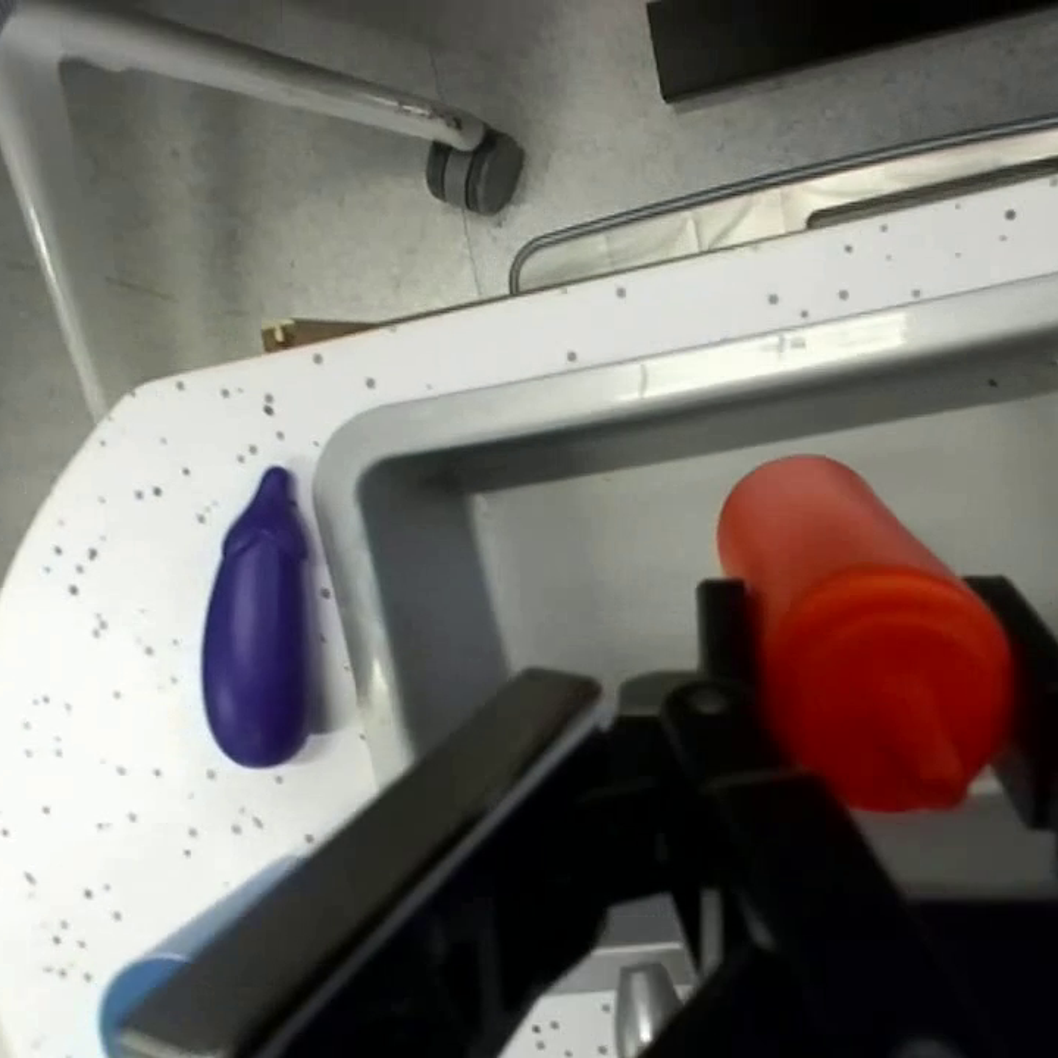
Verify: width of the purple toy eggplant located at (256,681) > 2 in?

No.

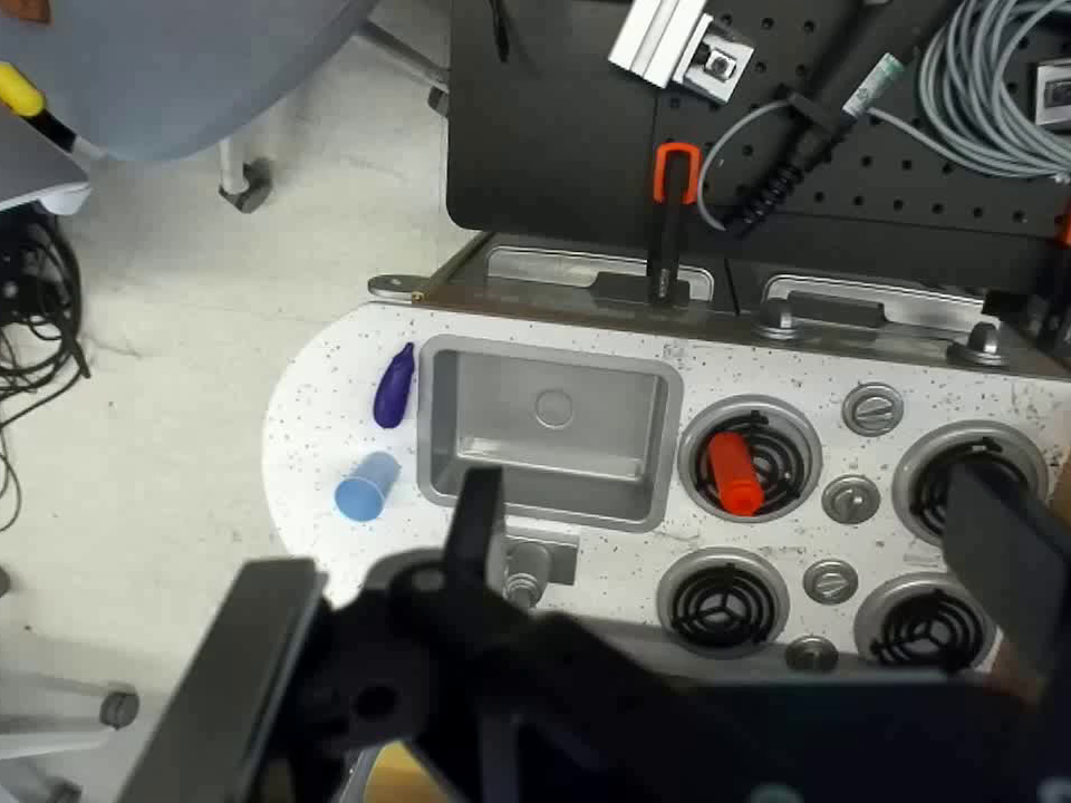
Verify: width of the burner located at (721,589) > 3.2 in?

Yes.

